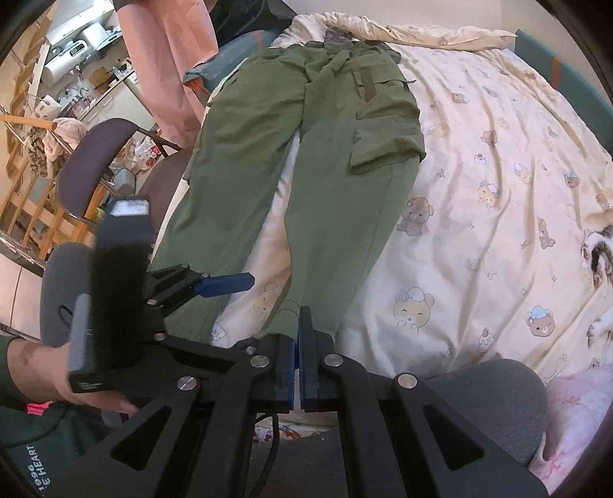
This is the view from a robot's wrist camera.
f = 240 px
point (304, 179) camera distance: 38.3cm.
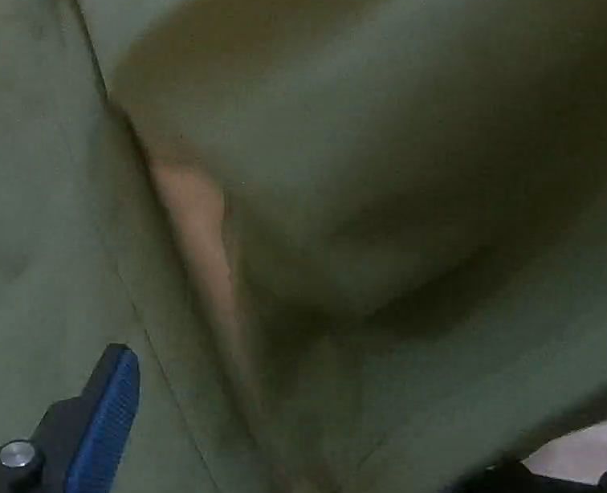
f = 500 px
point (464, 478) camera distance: 7.6cm.
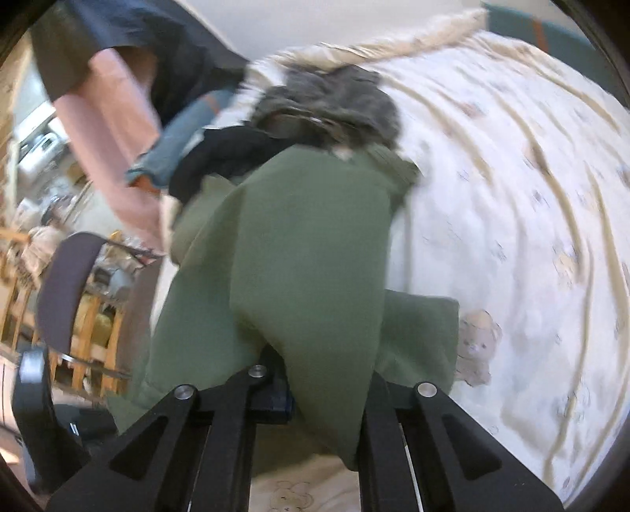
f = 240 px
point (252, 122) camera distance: 48.5cm.
